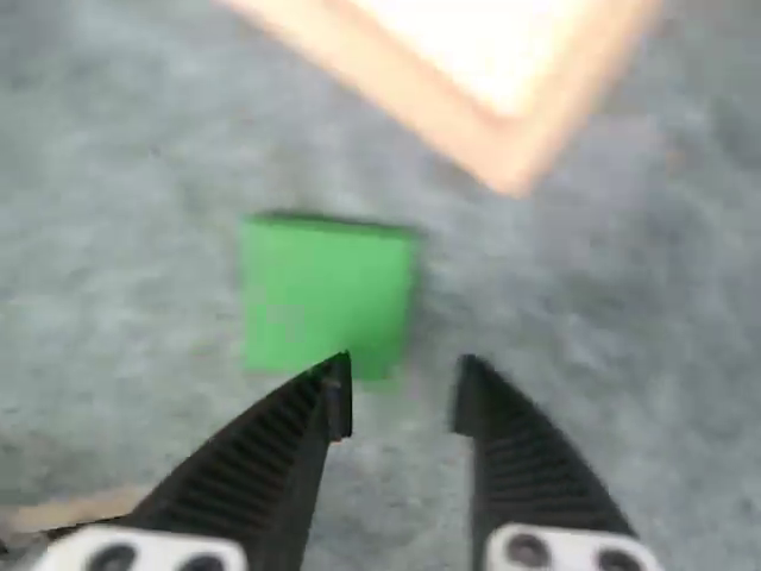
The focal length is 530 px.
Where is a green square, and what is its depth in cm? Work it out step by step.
Location: (326, 282)
Edges: (244, 289), (406, 305)
Apparent size = √((406 − 244)² + (305 − 289)²) = 163 px
Real size ≈ 3.5 cm
Depth = focal length × real size / apparent size = 530 × 3.5 / 163 = 11.4 cm
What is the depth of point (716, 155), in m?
0.114
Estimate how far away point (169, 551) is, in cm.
7.0
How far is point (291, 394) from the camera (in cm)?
10.6
